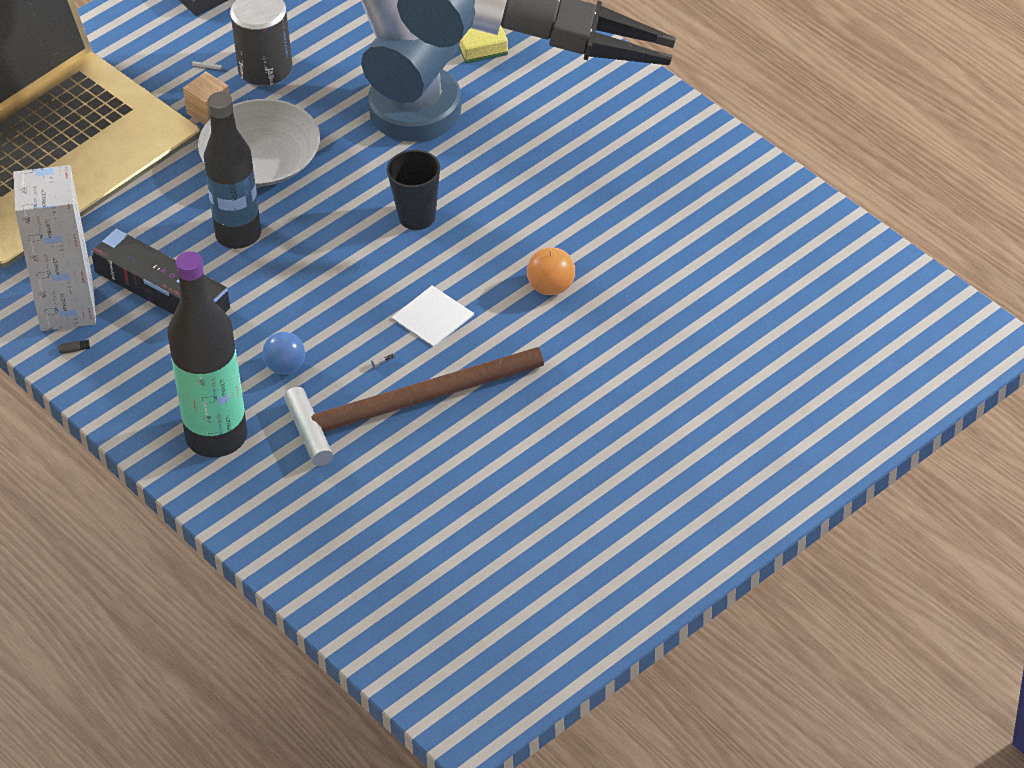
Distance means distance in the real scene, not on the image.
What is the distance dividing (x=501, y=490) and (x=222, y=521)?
1.090 feet

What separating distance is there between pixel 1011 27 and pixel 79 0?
5.240 feet

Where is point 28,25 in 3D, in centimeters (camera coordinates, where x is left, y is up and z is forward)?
(64.3, 47.7, 411.9)

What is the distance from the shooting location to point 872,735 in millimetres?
4269

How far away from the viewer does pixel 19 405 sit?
4728 mm

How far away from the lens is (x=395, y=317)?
12.680 feet

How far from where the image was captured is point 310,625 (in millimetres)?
3550

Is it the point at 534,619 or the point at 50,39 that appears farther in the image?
the point at 50,39

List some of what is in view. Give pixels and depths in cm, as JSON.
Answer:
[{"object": "box", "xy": [54, 247], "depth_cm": 376.8}]

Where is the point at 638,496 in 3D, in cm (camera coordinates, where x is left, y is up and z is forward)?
(-15.0, -13.3, 366.3)

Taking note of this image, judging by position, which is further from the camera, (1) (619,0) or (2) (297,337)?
(1) (619,0)

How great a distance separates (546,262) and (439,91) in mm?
357

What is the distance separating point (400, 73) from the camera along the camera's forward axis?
13.118 feet

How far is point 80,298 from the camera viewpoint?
3.839m

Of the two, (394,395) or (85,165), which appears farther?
(85,165)

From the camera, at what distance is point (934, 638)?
14.358 ft

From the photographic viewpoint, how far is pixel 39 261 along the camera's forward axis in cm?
378.2

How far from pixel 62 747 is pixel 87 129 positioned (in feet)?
2.849
